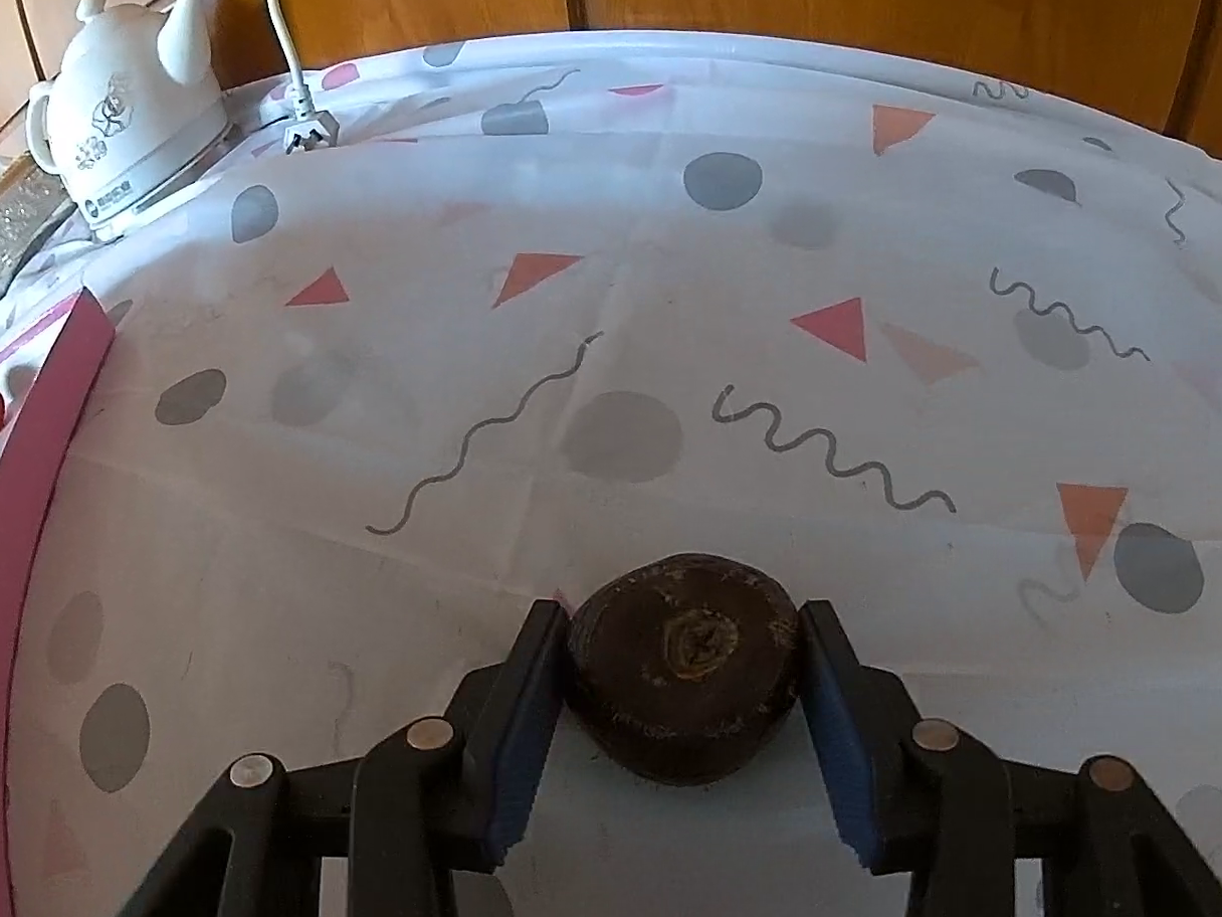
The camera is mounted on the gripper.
Q1. 17 mm wide hole, the dark brown round fruit at (684, 651) pass or not
(A) Yes
(B) No
A1. (B) No

